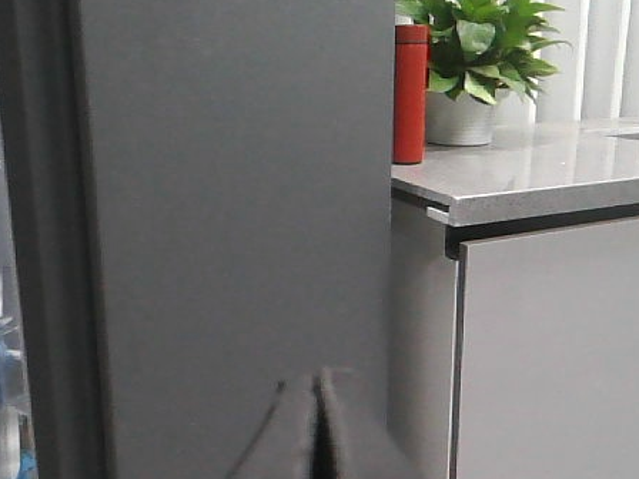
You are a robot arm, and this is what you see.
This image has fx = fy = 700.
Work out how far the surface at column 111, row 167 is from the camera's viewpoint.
693 mm
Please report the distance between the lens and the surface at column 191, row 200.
748 mm
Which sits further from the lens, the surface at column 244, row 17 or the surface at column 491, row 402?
the surface at column 491, row 402
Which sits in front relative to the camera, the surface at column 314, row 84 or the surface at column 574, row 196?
the surface at column 314, row 84
